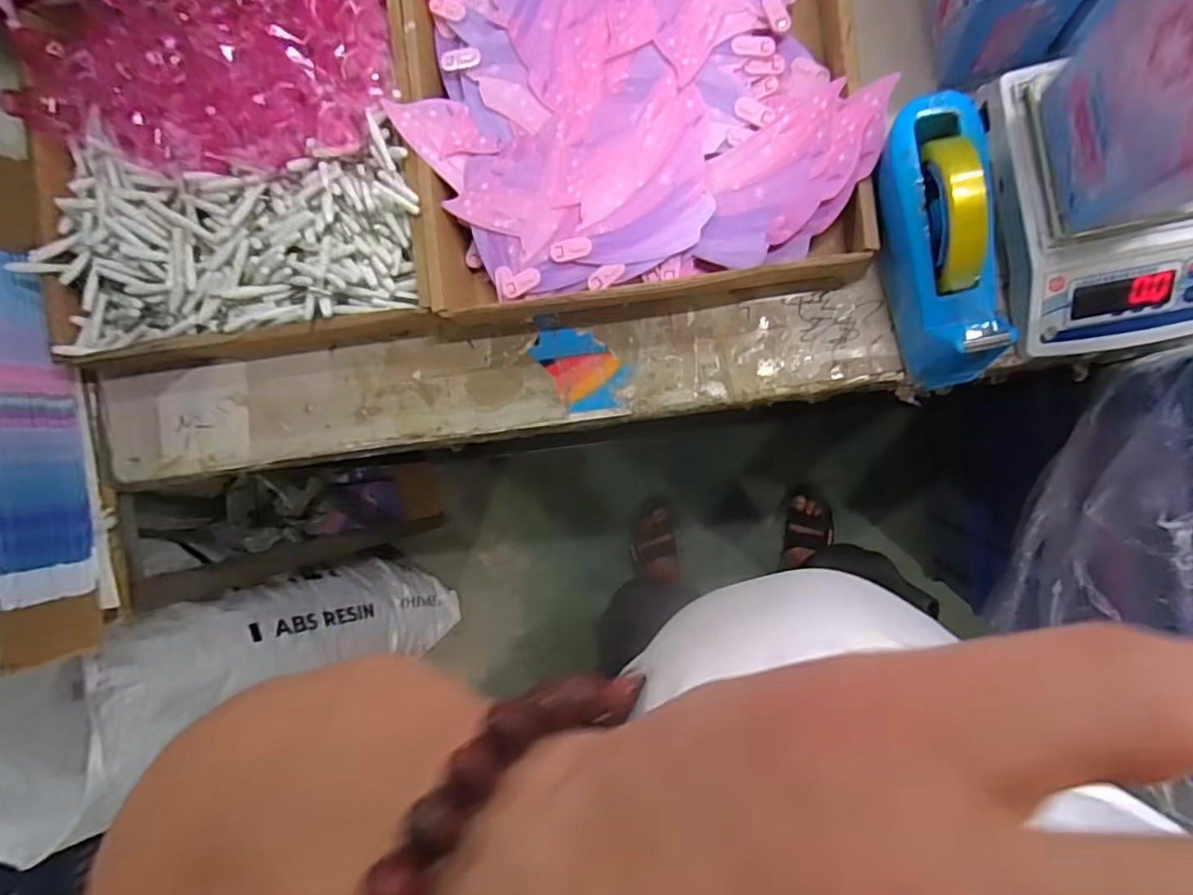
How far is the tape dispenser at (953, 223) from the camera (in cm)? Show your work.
Edge pixels: (918, 98), (961, 385)
True size ~ 22.2 cm
Size in pixels = sqrt((961 - 918)**2 + (385 - 98)**2) = 290 px
Focal length ~ 630 px
Depth = focal length * true size / size in pixels = 630 * 22.2 / 290 = 48.2 cm
